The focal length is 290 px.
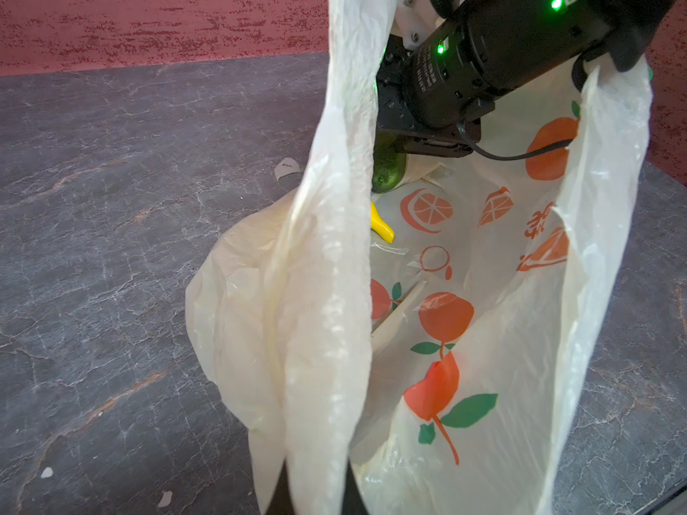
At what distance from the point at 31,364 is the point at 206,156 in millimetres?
264

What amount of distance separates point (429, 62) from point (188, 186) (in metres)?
0.278

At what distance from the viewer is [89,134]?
35.4cm

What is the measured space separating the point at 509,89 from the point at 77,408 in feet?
1.136

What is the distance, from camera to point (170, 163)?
34.4 cm

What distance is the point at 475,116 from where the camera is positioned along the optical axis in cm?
19.6

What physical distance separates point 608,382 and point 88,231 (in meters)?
0.503

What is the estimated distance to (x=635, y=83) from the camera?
0.488ft

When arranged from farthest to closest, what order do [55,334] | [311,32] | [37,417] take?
[311,32]
[55,334]
[37,417]

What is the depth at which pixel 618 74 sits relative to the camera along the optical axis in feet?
0.486

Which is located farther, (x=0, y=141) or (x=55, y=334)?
(x=0, y=141)

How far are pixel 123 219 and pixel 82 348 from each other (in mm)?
131

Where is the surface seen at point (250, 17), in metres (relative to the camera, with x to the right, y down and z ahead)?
(-0.173, -0.411, 0.510)

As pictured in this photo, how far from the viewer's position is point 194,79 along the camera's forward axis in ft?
1.519

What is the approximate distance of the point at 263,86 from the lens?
476 mm

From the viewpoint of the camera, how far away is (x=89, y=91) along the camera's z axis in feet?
1.330

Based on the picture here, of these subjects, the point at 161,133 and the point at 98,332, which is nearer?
the point at 98,332

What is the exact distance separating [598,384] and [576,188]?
213 mm

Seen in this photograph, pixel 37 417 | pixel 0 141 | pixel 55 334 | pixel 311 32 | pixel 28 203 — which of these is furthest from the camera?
pixel 311 32

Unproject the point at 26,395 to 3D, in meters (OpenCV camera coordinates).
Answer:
(-0.232, 0.095, 0.189)

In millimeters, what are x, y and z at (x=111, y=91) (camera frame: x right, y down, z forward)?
(-361, -242, 413)

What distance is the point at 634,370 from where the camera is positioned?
0.284 meters

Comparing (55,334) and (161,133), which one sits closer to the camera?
(55,334)
